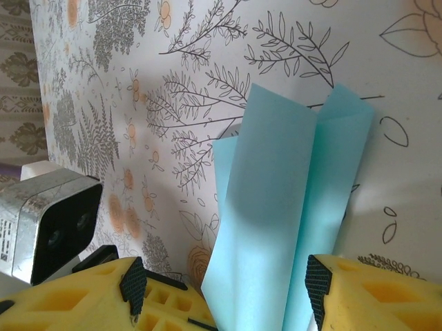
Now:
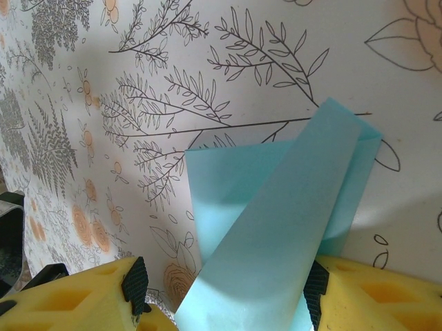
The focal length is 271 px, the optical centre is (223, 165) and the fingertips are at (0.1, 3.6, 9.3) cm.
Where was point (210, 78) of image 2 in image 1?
[245, 72]
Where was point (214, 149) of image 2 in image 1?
[241, 136]
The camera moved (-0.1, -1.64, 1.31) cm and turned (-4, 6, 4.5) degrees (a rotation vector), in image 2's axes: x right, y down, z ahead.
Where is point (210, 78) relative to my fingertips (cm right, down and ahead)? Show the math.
Match in image 1: (245, 72)
Lens distortion: small
Without the rotation = (245, 72) rotated by (4, -6, -4.5) degrees = (208, 50)
Disparity in y = 50 - 78 = -28 px
Pixels from centre = 50 - 165 = -115 px
Depth = (focal length * move down - pixels from centre * move ahead) / disparity = (271 * (-1.64) - (-115) * 1.31) / (-28) = (-444.44 - (-150.65)) / (-28) = -293.79 / (-28) = 10.5 cm
Right of the camera = (x - centre x) * depth / focal length = (210 - 223) * 10.5 / 271 = -0.5 cm
Down from the camera = (y - centre y) * depth / focal length = (78 - 165) * 10.5 / 271 = -3.4 cm
Offset = (right, down, depth) - fingertips = (-0.5, -3.4, 10.5) - (0.1, 3.6, 9.3) = (-0.6, -7.0, 1.2) cm
If I closed now, would that point be between the fingertips? no
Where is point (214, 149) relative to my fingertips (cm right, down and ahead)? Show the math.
Match in image 1: (241, 136)
Lens distortion: small
Without the rotation = (241, 136) rotated by (4, -6, -4.5) degrees = (210, 117)
Disparity in y = 117 - 149 = -32 px
Pixels from centre = 117 - 165 = -48 px
Depth = (focal length * move down - pixels from centre * move ahead) / disparity = (271 * (-1.64) - (-48) * 1.31) / (-32) = (-444.44 - (-62.88)) / (-32) = -381.56 / (-32) = 11.9 cm
Right of the camera = (x - centre x) * depth / focal length = (214 - 223) * 11.9 / 271 = -0.4 cm
Down from the camera = (y - centre y) * depth / focal length = (149 - 165) * 11.9 / 271 = -0.7 cm
Offset = (right, down, depth) - fingertips = (-0.4, -0.7, 11.9) - (0.1, 3.6, 9.3) = (-0.5, -4.3, 2.6) cm
If I closed now, would that point be between the fingertips? no
